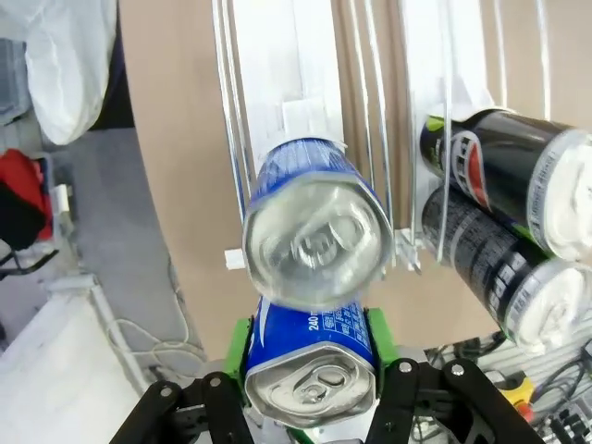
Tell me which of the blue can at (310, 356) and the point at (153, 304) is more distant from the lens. The point at (153, 304), I'd say.
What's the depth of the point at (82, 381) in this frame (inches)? The camera is 44.4 in from the point at (82, 381).
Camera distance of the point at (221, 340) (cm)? Depth: 30.7 cm.
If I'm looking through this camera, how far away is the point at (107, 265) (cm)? Its depth is about 126.6 cm.
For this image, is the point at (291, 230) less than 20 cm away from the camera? yes
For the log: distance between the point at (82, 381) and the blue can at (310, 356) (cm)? roughly 150.4 cm
